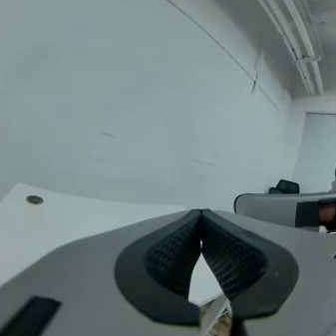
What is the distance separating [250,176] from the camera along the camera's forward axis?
66.16 inches

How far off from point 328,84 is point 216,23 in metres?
2.23

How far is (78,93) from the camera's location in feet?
2.40

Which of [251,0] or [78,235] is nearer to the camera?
[78,235]

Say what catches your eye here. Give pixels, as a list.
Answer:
- table (51, 219)

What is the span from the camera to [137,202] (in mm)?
1085

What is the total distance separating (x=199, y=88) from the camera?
104.7 cm

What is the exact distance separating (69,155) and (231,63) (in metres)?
1.51

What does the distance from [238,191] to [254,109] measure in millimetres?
985

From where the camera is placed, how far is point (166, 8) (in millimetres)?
723

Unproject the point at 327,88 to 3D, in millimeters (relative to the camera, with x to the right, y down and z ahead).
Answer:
(2556, -1180, 1360)

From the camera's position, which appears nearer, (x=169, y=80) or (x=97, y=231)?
(x=97, y=231)

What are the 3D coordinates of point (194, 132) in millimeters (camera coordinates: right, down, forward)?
(207, -279, 1141)

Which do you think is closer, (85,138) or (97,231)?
(97,231)

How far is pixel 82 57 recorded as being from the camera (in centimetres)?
66.9

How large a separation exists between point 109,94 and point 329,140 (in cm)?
275.3

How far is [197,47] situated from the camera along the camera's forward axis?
0.92m

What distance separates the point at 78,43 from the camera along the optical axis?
0.63 meters
